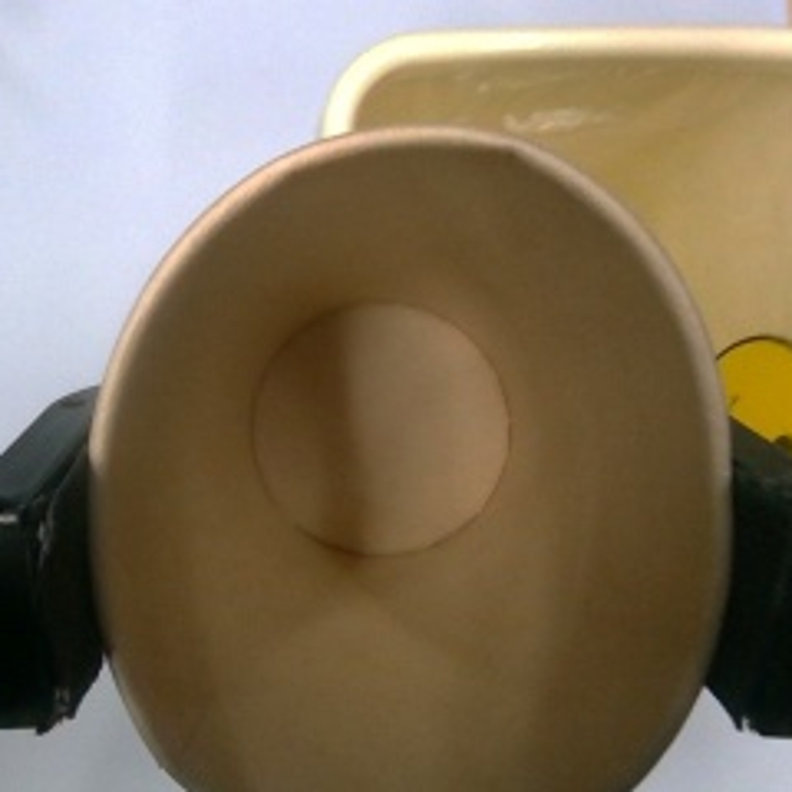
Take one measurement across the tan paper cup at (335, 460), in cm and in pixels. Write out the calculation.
Real span ≈ 6.5 cm
Endpoints: (94, 460), (724, 460)
Span in pixels = 724 − 94 = 630 px
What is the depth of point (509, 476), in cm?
13.4
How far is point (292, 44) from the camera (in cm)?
33.9
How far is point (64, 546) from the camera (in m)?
0.070
